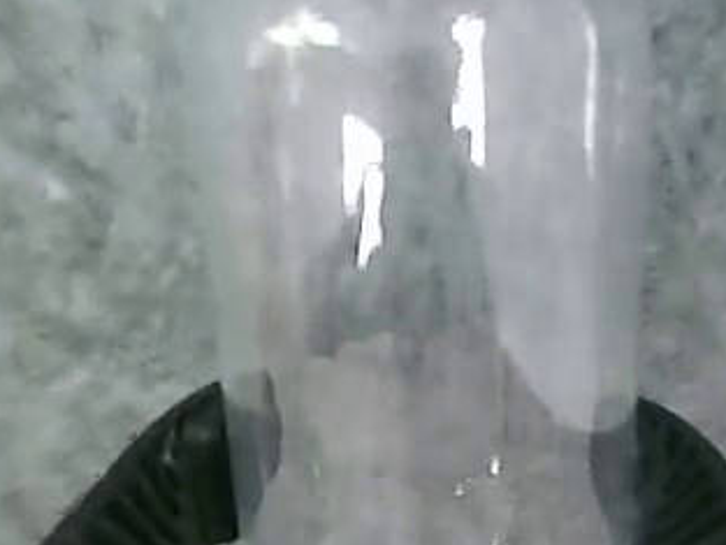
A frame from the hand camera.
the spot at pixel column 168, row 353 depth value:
130 millimeters
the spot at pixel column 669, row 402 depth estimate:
129 millimeters
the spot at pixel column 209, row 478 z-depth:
116 millimeters
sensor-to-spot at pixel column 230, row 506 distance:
119 millimeters
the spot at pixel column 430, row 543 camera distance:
125 millimeters
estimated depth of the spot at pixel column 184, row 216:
123 millimeters
